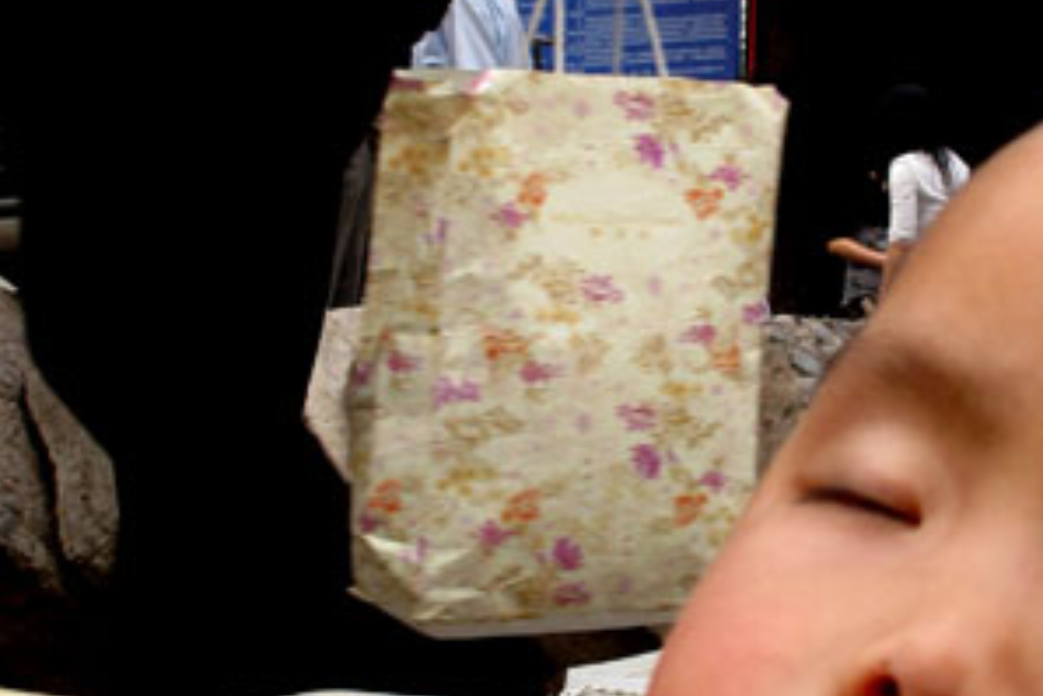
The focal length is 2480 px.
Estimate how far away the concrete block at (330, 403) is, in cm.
384.6
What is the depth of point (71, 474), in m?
3.697
